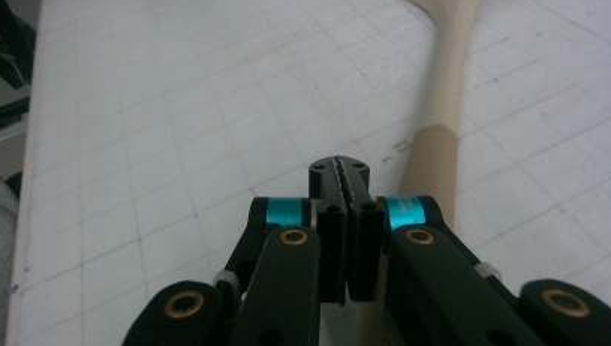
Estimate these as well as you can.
Q1. Where in the image do you see a handle, and how far from the camera (in cm)?
A1. (438, 120), 13.6 cm

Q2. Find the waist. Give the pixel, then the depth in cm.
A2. I don't see the waist anywhere in the frame.

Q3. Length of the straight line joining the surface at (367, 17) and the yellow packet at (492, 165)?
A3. I can't see the yellow packet here.

